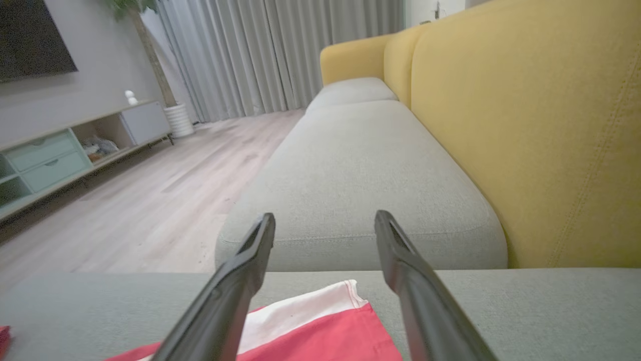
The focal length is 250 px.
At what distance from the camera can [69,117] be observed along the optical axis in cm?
201.8

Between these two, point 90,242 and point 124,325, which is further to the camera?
point 90,242

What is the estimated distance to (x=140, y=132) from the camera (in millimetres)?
2289

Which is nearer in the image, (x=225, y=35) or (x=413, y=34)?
(x=413, y=34)

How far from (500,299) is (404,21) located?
3311mm

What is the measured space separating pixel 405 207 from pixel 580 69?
28.7 cm

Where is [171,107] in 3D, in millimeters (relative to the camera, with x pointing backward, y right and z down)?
(-2836, -1735, -1091)

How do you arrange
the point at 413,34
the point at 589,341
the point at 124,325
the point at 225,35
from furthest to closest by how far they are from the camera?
the point at 225,35, the point at 413,34, the point at 124,325, the point at 589,341

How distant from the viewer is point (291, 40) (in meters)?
2.996

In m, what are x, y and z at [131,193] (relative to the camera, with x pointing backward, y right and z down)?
(-1.707, -1.324, -0.051)

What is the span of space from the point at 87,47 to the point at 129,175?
1309 mm

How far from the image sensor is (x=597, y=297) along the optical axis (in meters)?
0.241

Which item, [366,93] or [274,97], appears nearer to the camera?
[366,93]

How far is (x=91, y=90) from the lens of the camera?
7.188 ft

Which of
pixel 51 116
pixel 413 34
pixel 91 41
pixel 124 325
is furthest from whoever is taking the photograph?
pixel 91 41

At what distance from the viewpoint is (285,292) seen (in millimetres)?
305

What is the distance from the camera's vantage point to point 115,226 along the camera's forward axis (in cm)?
132.0

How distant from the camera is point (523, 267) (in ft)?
1.354

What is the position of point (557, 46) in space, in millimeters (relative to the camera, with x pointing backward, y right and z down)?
(-313, 316, -206)

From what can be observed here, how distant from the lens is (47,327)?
0.994 feet

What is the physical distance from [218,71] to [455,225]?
12.119 ft

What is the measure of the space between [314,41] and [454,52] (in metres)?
2.817

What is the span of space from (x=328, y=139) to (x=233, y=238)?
0.469 meters
